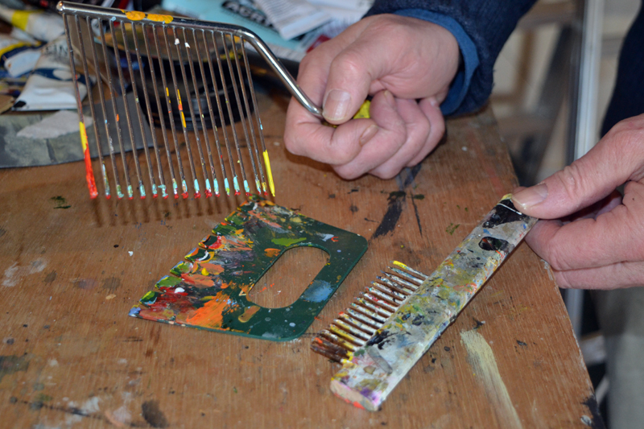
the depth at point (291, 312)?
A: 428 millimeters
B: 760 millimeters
A
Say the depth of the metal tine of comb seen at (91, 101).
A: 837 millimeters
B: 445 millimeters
B
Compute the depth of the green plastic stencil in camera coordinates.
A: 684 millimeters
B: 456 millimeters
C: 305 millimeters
B
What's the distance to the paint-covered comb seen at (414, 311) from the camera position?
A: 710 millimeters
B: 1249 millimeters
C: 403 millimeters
C
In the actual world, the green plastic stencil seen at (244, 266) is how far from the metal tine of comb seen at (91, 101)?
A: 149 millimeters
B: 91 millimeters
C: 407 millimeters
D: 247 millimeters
A
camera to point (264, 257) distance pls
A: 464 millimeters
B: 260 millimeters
A
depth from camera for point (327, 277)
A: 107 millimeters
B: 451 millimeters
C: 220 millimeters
B
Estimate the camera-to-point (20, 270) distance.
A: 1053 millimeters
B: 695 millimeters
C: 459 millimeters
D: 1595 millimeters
C
